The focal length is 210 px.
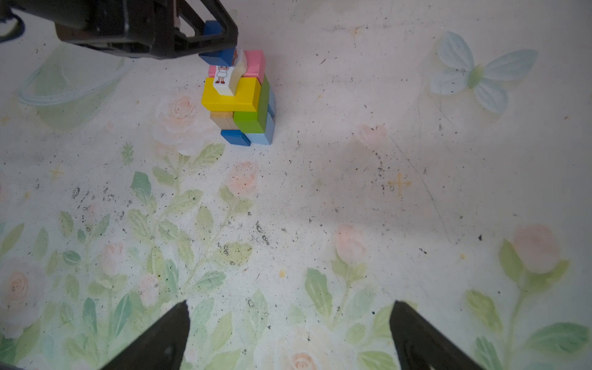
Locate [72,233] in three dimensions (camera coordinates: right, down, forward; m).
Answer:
(-0.339, 0.054, 0.321)

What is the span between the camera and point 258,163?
0.931 ft

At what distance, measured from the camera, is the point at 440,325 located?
0.709 feet

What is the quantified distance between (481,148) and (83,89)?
2.022ft

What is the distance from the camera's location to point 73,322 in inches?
11.61

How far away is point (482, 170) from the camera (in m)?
0.233

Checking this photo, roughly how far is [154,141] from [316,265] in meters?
0.299

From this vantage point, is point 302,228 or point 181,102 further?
point 181,102

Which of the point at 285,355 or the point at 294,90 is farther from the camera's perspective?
the point at 294,90

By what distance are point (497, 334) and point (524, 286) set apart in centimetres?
5.3

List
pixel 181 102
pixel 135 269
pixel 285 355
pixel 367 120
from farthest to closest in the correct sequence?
1. pixel 181 102
2. pixel 135 269
3. pixel 367 120
4. pixel 285 355

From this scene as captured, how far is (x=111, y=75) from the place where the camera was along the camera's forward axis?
363mm

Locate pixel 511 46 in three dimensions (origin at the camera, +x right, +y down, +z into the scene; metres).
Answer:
(0.266, -0.169, 0.250)

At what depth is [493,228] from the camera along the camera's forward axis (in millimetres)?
222

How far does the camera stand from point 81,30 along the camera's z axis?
0.378 feet

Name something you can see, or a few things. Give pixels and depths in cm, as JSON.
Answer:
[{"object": "tower", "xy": [238, 99], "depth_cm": 21.8}]

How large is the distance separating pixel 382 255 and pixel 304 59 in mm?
269

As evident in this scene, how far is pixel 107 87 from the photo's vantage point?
1.181 feet
